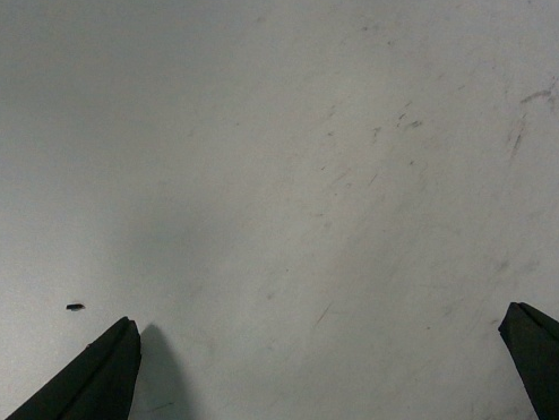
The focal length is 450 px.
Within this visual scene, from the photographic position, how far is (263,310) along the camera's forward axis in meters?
0.101

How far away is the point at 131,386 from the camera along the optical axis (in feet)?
0.306

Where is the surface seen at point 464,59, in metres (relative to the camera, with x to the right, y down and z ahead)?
(0.050, -0.040, 0.123)

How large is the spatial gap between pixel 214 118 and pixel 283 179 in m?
0.024

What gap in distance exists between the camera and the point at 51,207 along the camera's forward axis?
0.108m

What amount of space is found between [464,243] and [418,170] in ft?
0.068

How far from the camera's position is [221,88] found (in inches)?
4.66

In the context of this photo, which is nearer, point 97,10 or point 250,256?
point 250,256

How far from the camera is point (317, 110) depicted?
0.117 meters

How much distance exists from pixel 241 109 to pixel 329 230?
39 mm

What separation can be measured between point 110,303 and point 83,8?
8.5 centimetres

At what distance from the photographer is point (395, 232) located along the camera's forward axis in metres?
0.107

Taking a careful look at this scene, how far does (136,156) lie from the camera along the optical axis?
11.2 centimetres

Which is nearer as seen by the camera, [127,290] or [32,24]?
[127,290]

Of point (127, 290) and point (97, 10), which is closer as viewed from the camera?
point (127, 290)

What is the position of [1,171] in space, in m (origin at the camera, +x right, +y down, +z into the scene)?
(-0.070, -0.010, 0.111)

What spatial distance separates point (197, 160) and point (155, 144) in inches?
0.46

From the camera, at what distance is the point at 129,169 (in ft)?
0.364

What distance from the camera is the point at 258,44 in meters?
0.123

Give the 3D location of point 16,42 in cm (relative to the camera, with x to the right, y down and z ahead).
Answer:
(-7.4, -4.7, 12.5)
